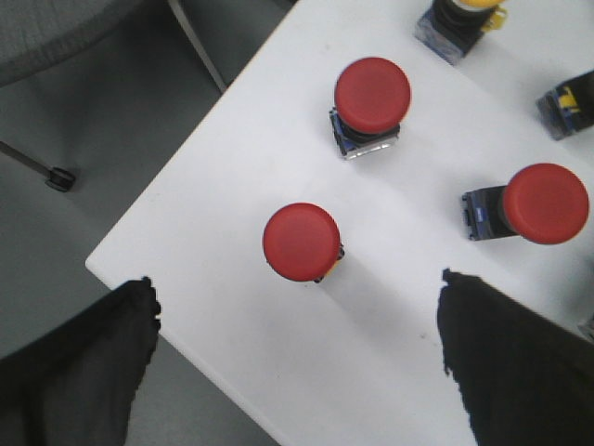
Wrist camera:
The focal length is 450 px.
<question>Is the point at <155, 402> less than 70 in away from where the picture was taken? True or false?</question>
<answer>True</answer>
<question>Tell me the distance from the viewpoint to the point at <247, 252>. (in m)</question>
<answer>Estimated at 0.295 m.</answer>
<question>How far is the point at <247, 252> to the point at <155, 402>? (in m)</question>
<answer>About 0.881 m, straight-line.</answer>
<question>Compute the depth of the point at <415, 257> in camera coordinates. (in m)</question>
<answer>Close to 0.288 m.</answer>
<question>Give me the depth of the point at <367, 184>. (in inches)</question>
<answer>About 11.6 in.</answer>
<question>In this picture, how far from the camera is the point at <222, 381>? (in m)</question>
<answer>The point at <222, 381> sits about 0.287 m away.</answer>
